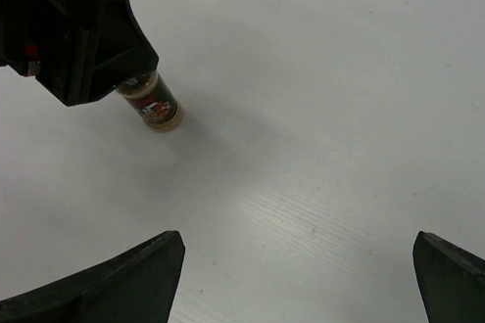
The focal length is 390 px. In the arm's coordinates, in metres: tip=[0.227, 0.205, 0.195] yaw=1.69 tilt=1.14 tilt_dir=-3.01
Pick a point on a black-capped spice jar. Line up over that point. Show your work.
Black-capped spice jar: pixel (147, 94)
Spot straight below the gripper: (309, 272)
Gap right in the picture ≈ -0.132 m
Gap up in the picture ≈ 0.142 m
Picture right, in the arm's axes = (cos(yaw), sin(yaw)) = (cos(1.69), sin(1.69)) = (-0.119, 0.993)
Picture up, in the arm's axes = (-sin(yaw), cos(yaw)) = (-0.993, -0.119)
Move = gap right · picture right + gap up · picture up = -0.132 · (-0.119, 0.993) + 0.142 · (-0.993, -0.119) = (-0.125, -0.148) m
Target = tip + move = (0.227, 0.205) + (-0.125, -0.148) = (0.102, 0.057) m
Distance to move = √((-0.125)² + (-0.148)²) = 0.194 m
Already lined up (within 0.02 m)? 0.194 ≥ 0.02, so no
